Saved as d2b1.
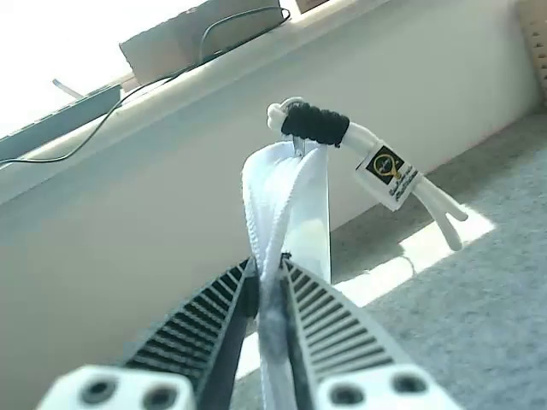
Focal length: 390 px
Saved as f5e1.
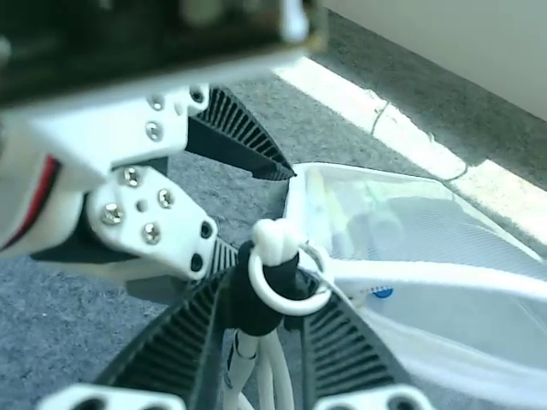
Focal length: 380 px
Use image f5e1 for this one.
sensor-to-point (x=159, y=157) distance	100 millimetres.
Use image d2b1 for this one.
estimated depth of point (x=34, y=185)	416 millimetres.
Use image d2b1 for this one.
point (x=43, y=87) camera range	752 millimetres.
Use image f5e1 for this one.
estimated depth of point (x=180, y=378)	83 millimetres.
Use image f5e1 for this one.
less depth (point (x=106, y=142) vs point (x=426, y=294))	Point (x=106, y=142).
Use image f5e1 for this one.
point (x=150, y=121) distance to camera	94 millimetres.
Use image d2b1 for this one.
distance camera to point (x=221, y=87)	441 millimetres.
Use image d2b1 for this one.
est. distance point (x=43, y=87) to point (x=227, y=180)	511 millimetres.
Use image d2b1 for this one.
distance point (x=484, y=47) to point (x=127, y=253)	548 millimetres.
